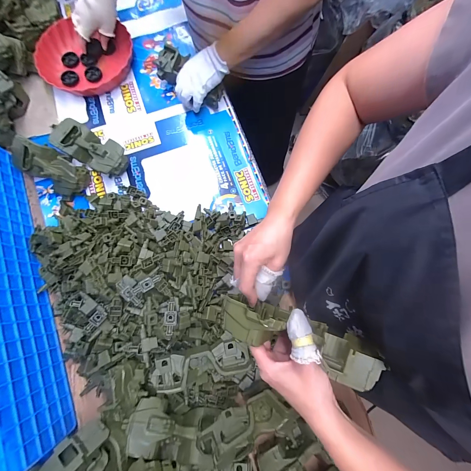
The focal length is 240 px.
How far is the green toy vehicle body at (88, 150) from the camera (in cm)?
54.8
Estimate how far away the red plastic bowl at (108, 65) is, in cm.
63.5
